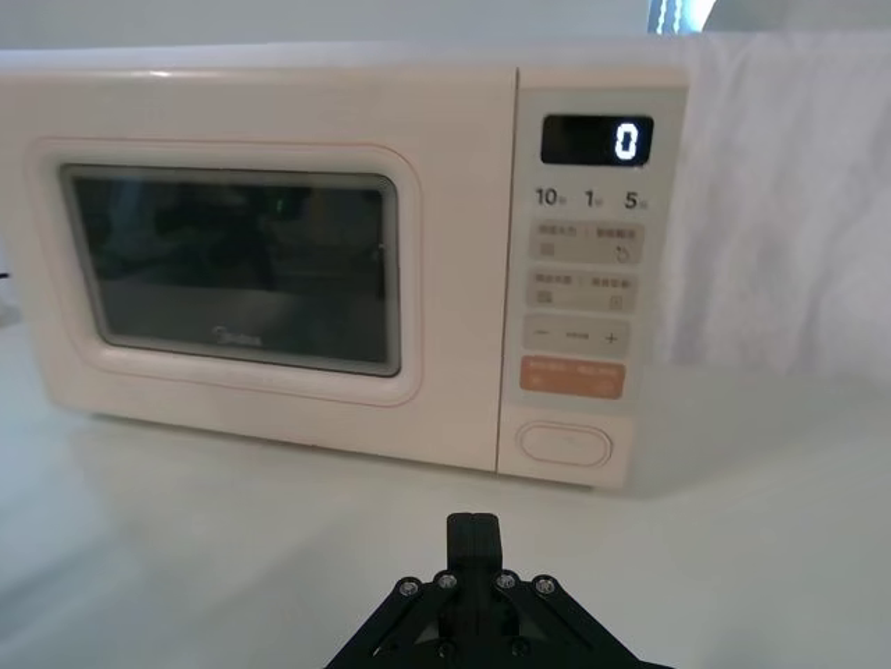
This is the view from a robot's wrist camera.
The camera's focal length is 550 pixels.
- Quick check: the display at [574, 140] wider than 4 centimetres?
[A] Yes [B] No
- [B] No
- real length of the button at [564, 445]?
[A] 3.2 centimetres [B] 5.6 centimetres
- [B] 5.6 centimetres
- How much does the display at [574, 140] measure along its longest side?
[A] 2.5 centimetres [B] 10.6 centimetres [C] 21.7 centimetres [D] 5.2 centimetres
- [D] 5.2 centimetres
